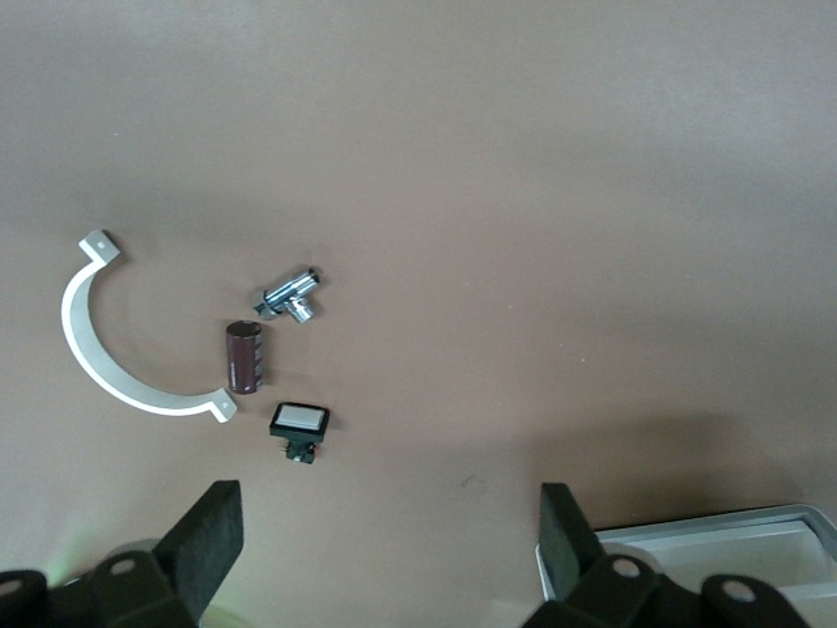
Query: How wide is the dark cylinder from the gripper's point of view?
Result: 3.0 centimeters
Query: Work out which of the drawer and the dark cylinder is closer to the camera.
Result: the dark cylinder
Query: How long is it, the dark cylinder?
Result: 6.7 centimeters
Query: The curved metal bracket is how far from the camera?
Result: 46.7 centimeters
